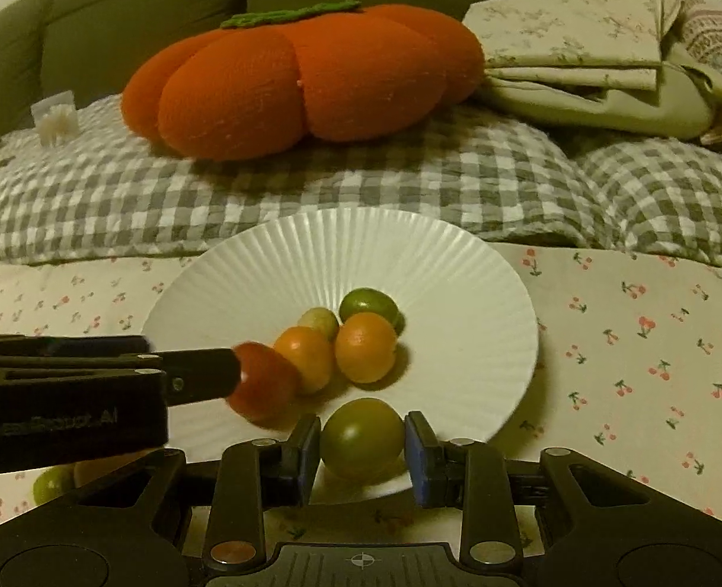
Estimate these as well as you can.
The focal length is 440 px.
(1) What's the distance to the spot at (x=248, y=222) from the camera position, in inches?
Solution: 13.1
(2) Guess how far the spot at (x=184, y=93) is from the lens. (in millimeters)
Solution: 302
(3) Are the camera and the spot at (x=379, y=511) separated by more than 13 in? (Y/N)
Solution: N
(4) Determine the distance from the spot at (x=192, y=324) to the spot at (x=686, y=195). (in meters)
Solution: 0.390
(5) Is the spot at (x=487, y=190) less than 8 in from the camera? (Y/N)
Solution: N
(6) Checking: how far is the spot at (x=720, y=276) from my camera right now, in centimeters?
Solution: 25.2
